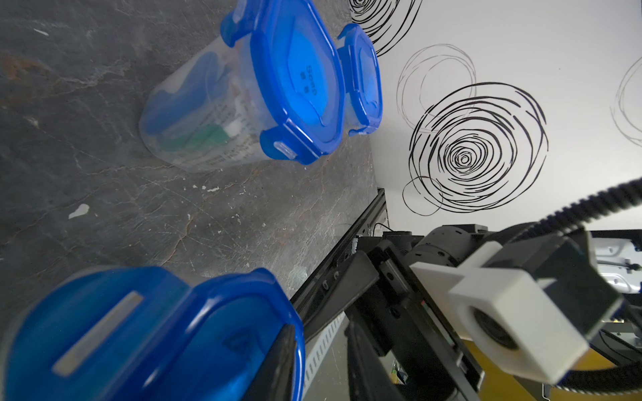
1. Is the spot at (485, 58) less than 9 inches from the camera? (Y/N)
N
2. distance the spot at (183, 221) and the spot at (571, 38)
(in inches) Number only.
30.3
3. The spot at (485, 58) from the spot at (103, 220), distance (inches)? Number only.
29.2
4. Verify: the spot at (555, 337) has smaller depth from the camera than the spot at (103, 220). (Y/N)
Y
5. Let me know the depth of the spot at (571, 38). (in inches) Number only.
18.2
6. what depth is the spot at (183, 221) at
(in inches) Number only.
8.0
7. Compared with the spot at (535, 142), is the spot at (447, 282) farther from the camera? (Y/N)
N
